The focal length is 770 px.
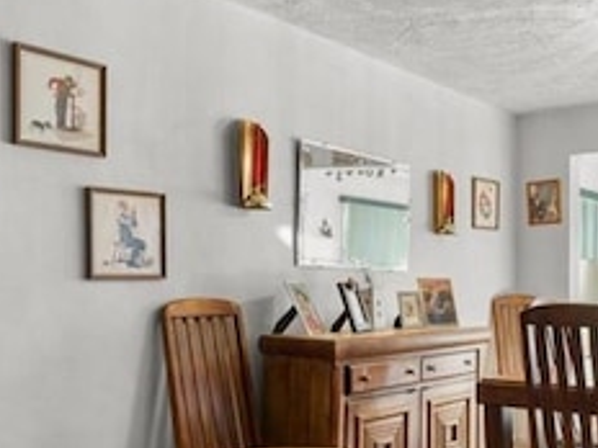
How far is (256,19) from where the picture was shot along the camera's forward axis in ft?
12.6

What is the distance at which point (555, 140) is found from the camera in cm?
552

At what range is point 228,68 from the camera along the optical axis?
3.70 metres

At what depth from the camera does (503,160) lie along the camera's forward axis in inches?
222

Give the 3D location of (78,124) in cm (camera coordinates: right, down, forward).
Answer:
(-80, -36, 310)

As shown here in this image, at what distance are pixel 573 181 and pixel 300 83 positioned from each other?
2.46 meters

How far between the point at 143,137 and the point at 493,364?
2.95 m

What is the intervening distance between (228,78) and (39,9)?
0.89 meters

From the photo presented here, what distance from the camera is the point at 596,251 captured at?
7.38m

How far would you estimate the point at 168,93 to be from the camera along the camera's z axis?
3.44 m

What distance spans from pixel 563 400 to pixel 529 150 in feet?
11.6

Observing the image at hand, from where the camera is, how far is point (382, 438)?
11.5 feet

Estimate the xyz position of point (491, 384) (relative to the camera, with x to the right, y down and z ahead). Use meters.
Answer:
(0.74, 0.62, 2.83)

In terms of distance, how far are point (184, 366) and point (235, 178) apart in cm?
91

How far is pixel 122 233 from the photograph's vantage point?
3203mm

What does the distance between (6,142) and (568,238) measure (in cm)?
390

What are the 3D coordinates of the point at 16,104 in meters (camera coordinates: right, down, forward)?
(-0.96, -0.40, 2.93)

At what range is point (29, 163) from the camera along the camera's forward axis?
117 inches
